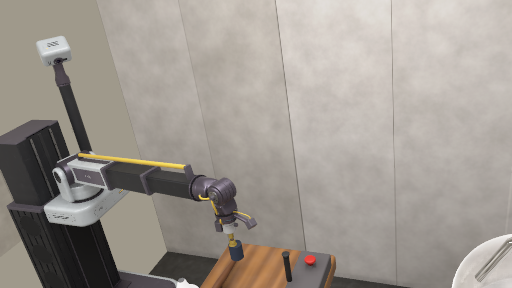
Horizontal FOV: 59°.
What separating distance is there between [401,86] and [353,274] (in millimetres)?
1157

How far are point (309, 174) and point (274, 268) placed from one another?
940mm

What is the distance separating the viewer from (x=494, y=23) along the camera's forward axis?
5.788ft

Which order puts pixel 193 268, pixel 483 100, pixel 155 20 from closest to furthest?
pixel 483 100 < pixel 155 20 < pixel 193 268

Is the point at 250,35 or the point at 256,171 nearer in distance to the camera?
the point at 250,35

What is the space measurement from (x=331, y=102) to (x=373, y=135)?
0.834 ft

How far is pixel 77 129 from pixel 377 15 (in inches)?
56.03

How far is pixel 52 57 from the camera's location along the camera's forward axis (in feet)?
6.128

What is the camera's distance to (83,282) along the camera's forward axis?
2.222 meters

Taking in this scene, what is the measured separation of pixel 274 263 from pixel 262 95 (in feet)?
3.247

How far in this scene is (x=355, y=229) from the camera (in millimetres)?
2440

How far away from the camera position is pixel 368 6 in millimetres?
1906

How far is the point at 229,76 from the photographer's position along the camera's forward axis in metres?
2.302

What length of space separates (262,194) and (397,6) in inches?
48.43

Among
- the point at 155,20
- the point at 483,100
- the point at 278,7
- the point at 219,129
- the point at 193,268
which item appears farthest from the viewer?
the point at 193,268

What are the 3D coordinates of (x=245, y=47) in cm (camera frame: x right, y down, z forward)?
(-5.1, -46.8, 219.8)

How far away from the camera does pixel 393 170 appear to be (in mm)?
2202

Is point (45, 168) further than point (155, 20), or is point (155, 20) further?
point (155, 20)

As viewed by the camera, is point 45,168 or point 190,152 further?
point 190,152

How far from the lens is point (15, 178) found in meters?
1.969

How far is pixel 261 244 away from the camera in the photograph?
274.1 cm

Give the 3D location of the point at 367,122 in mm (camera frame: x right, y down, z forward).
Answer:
(526, -101, 2140)

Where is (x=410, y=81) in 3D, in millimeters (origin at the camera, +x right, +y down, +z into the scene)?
(675, -273, 1982)
